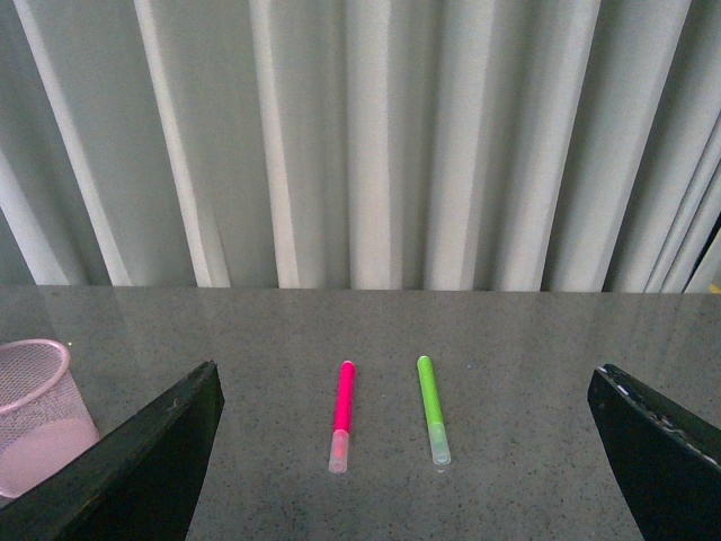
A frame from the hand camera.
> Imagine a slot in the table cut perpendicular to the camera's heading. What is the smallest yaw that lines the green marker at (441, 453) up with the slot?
89°
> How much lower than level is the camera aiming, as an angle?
28°
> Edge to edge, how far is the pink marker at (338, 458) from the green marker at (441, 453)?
0.069 meters
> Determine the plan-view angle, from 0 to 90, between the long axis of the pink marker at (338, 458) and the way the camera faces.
2°
